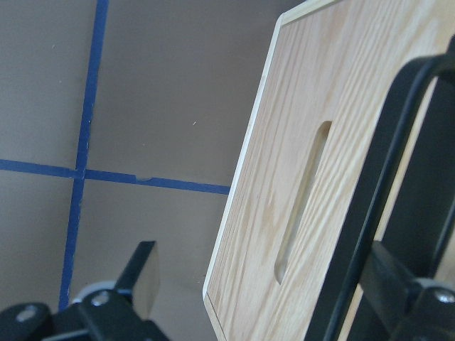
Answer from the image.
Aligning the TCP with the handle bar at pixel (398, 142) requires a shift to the right.
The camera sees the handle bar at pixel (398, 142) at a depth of 119 millimetres.
